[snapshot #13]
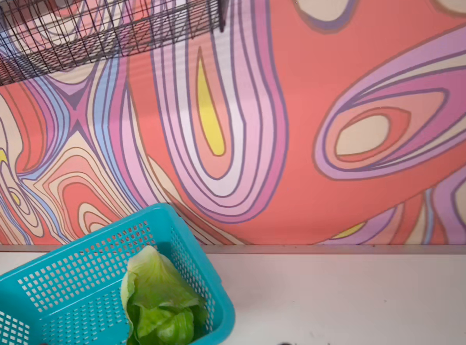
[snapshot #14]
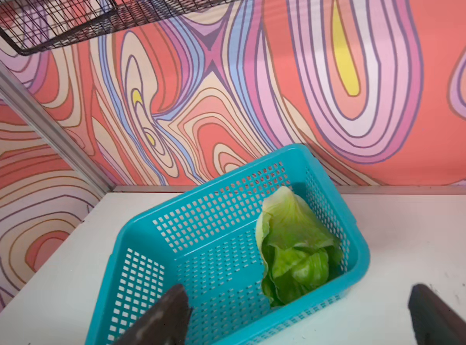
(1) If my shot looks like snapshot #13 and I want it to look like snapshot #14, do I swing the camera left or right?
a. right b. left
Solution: b. left
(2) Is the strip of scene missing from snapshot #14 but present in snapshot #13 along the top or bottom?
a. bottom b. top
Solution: b. top
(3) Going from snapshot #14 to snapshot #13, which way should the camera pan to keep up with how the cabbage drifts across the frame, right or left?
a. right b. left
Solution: b. left
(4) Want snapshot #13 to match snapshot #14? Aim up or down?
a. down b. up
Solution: a. down
